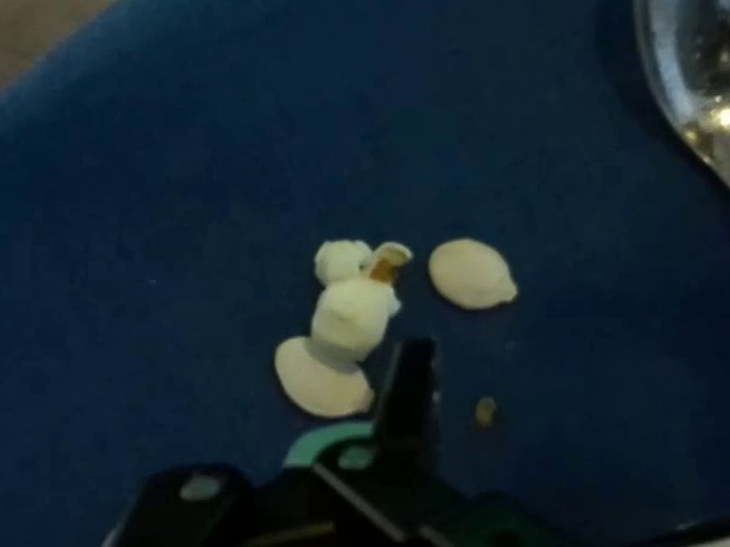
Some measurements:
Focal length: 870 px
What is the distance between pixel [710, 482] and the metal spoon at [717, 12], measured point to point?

About 0.093 metres.

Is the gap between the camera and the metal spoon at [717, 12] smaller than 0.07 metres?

No.

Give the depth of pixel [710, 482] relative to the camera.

About 0.166 metres.

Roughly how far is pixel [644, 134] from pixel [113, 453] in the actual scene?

About 0.122 metres.

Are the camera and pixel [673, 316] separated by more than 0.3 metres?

No.

